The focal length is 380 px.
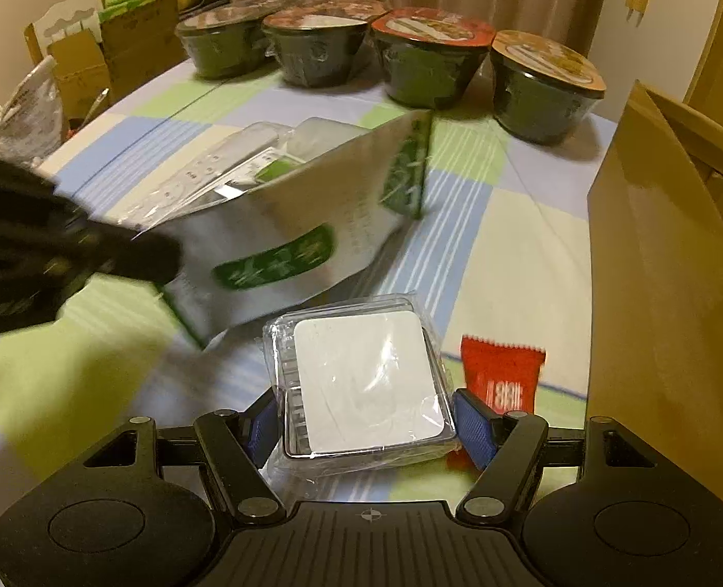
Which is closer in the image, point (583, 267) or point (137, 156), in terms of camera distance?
point (583, 267)

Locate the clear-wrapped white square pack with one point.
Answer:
(367, 385)

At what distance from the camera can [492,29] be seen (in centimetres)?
36.2

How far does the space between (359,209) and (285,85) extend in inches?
12.54

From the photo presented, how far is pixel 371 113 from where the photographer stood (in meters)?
0.369

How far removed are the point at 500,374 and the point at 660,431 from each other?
3.38 inches

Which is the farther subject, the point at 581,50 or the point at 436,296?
the point at 581,50

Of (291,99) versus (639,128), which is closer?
(639,128)

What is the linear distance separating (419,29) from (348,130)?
0.563 feet

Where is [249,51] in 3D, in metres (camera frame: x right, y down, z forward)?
(-0.146, -0.314, 0.417)

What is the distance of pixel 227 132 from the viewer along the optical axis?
1.128ft

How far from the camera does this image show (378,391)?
0.402ft

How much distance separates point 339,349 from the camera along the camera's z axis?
0.427 ft

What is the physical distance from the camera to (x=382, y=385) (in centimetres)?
12.4

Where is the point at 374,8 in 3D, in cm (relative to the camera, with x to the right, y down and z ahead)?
(1.4, -36.0, 39.2)

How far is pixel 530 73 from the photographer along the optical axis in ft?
0.958

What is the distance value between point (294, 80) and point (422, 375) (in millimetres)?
405

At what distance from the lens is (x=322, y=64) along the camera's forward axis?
37.6 centimetres

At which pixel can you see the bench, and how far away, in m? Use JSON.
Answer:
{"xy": [521, 235], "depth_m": 0.255}
